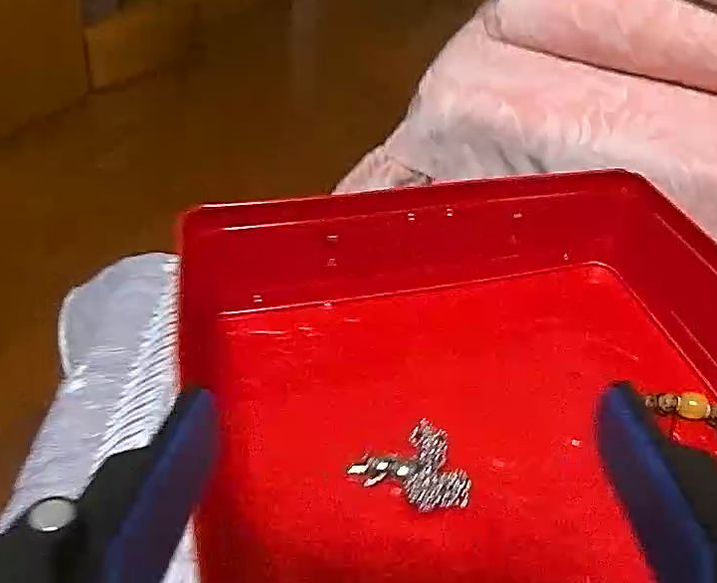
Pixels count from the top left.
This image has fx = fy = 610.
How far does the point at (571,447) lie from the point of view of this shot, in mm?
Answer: 254
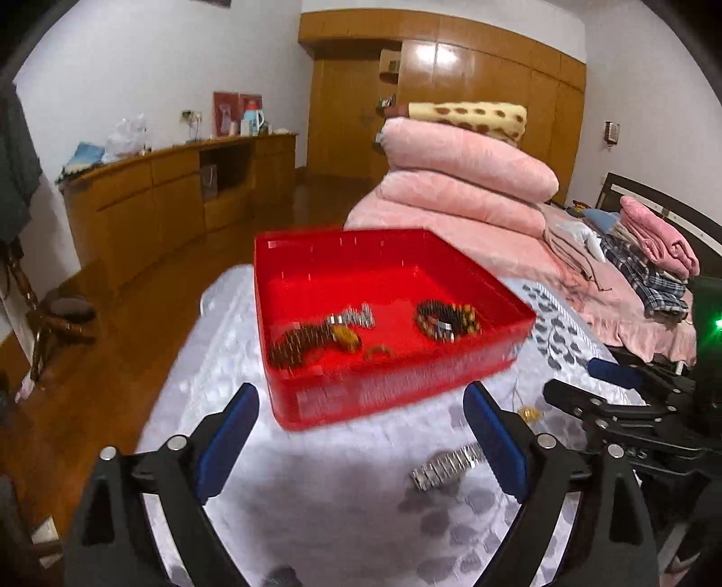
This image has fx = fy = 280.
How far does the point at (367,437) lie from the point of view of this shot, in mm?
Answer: 193
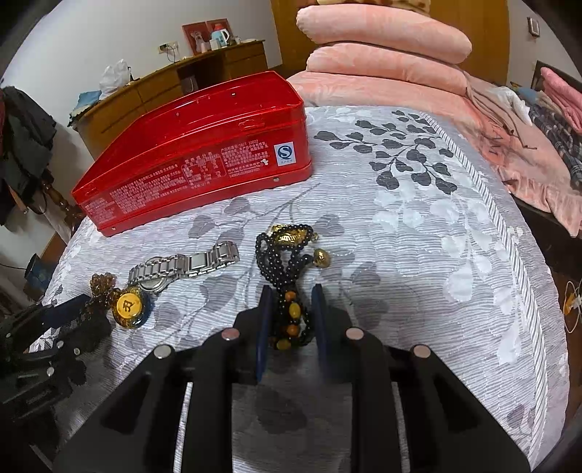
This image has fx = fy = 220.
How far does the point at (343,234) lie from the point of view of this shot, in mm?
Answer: 148
